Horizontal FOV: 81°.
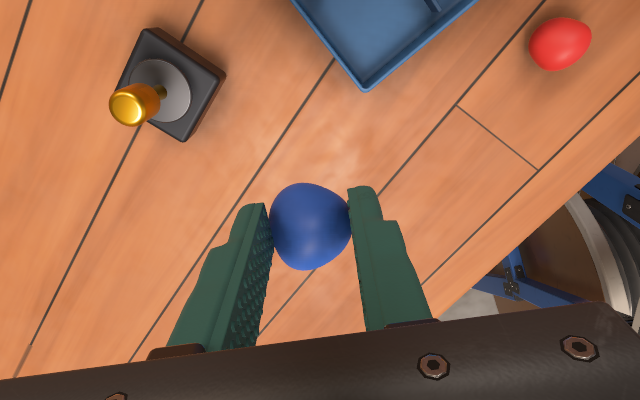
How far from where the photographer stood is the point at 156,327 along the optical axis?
16.10 inches

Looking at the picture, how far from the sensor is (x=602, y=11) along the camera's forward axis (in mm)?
274

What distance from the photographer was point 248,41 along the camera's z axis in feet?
0.93

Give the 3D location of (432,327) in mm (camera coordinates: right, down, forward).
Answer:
(19, 21, 62)

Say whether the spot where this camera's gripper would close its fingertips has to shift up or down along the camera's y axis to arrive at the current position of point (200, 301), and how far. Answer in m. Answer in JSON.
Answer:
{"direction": "down", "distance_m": 0.020}

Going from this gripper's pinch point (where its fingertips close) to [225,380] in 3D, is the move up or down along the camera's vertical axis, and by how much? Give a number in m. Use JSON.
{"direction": "down", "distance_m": 0.022}

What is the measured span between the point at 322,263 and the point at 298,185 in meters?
0.03

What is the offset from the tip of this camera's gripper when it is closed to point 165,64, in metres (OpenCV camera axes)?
(-0.100, -0.098, 0.102)

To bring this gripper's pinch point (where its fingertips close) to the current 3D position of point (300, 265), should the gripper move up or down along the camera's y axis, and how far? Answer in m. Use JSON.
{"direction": "down", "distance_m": 0.019}

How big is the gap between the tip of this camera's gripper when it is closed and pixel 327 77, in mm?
174

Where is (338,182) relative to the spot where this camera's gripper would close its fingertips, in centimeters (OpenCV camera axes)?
(2.0, -2.2, 18.1)

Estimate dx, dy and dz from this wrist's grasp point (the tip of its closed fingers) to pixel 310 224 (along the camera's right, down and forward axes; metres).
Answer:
(0.001, 0.002, -0.014)

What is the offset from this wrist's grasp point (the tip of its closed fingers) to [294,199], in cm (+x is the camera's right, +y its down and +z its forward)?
(-0.6, -0.7, -0.8)

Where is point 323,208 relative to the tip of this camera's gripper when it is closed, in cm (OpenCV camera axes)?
(0.5, -0.3, -1.1)

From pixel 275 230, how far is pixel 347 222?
28 millimetres

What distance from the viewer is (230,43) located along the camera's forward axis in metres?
0.28

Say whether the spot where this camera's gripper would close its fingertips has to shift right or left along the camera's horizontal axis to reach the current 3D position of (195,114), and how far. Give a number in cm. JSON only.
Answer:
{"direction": "left", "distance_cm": 8.7}

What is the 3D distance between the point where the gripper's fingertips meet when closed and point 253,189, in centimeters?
19.2

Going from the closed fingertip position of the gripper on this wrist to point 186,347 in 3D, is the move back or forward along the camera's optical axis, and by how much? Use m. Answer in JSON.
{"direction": "back", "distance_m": 0.072}

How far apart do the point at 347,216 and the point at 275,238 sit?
30mm
